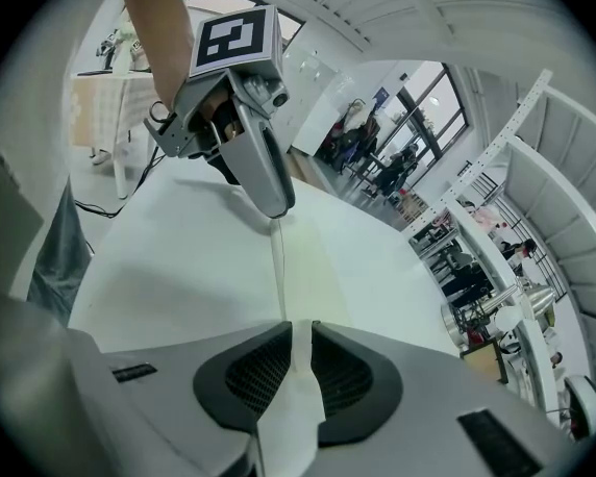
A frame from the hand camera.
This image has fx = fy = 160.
How far back is pixel (398,140) relative to pixel (223,120), as seen by the camera? Round it. Say it as you would aloud. -> three hundred thirty-seven centimetres
How far apart, point to point, are pixel (314,226) and pixel (223,120)? Round it. Say it as you would aloud. -> nineteen centimetres
Give me the depth of pixel (338,195). Round it. Say it as you would aloud. -> two hundred twelve centimetres
